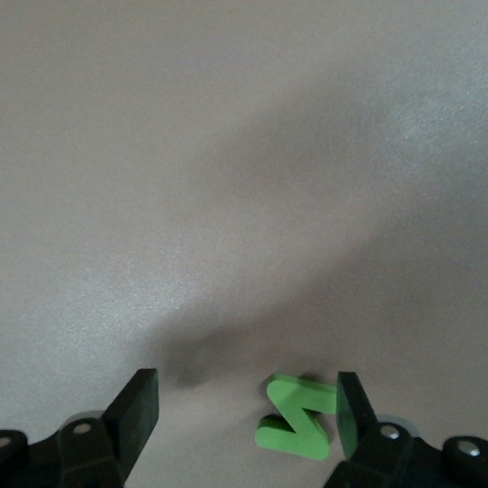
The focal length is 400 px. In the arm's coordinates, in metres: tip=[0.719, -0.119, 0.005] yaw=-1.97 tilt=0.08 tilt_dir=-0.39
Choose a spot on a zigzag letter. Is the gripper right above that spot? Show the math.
Zigzag letter: pixel (298, 419)
Spot straight below the gripper: (248, 390)
Offset right in the picture ≈ 0.022 m
Offset up in the picture ≈ -0.010 m
Picture right, in the arm's axes = (cos(yaw), sin(yaw)) = (cos(-1.97), sin(-1.97)) = (-0.389, -0.921)
Picture up, in the arm's axes = (-sin(yaw), cos(yaw)) = (0.921, -0.389)
Move = offset right · picture right + offset up · picture up = 0.022 · (-0.389, -0.921) + (-0.010) · (0.921, -0.389) = (-0.018, -0.016) m
Goal = tip + move = (0.719, -0.119) + (-0.018, -0.016) = (0.701, -0.135) m
Length of the move = √((-0.018)² + (-0.016)²) = 0.024 m
Lined up (within 0.02 m)? 0.024 ≥ 0.02, so no
